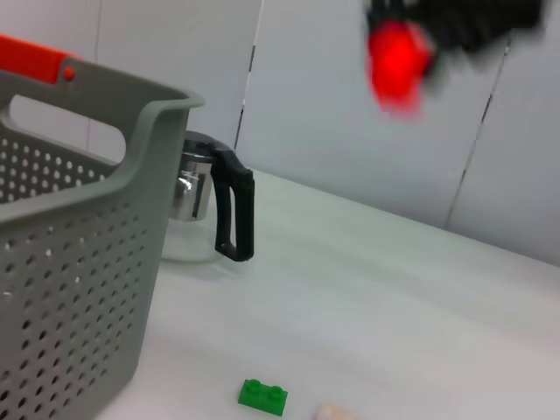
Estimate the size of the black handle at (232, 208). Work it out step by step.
Physical size ≈ 10.7 cm
Edge pixels: (232, 151), (232, 260)
Apparent size = 260 - 151 = 109 px
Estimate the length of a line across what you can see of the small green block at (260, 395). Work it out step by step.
Physical size ≈ 3.0 cm
Edge pixels: (242, 390), (284, 403)
Apparent size = sqrt((284 - 242)^2 + (403 - 390)^2) = 44 px
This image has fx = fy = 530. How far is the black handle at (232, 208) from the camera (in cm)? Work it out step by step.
Distance from the camera = focal length * physical size / apparent size = 530 * 10.7 / 109 = 52.0 cm
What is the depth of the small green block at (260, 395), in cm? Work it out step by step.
Distance from the camera = focal length * physical size / apparent size = 530 * 3.0 / 44 = 36.1 cm
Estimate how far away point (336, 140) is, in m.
0.905
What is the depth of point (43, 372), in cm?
25.3
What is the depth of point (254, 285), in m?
0.533
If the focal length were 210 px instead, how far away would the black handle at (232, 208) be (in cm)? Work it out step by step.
Distance from the camera = focal length * physical size / apparent size = 210 * 10.7 / 109 = 20.6 cm
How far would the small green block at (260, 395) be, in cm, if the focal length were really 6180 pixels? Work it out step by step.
Distance from the camera = focal length * physical size / apparent size = 6180 * 3.0 / 44 = 421.4 cm
